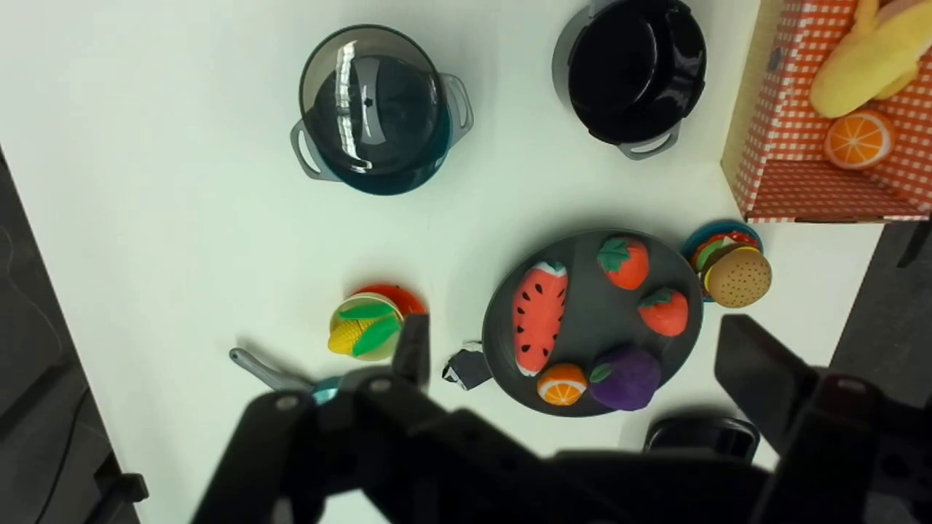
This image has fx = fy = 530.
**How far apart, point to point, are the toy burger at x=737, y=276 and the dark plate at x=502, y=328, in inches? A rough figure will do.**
approximately 10 in

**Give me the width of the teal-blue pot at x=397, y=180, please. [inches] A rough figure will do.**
approximately 5 in

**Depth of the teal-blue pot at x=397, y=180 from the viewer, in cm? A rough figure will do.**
approximately 44 cm

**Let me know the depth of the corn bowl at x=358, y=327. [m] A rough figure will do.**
approximately 0.55 m

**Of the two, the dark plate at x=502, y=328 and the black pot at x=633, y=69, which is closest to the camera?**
the black pot

